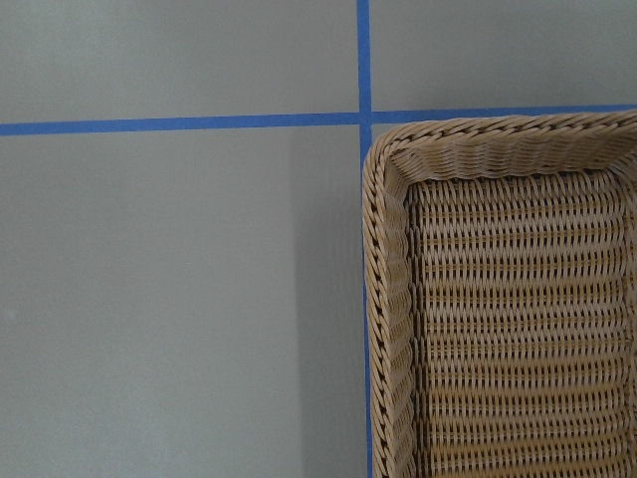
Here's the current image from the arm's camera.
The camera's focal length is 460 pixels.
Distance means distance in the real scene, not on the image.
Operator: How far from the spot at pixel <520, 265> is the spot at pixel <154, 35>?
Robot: About 0.350 meters, straight-line.
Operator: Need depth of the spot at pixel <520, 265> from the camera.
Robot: 0.356 meters, roughly.
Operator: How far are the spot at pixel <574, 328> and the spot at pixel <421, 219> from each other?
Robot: My estimate is 0.144 meters.
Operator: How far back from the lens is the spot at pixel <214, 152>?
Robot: Depth: 0.385 meters.
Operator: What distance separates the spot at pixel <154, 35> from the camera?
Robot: Roughly 0.385 meters from the viewpoint.
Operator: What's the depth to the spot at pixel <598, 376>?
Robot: Estimated at 0.354 meters.
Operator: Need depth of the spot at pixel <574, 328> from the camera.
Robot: The spot at pixel <574, 328> sits about 0.356 meters away.
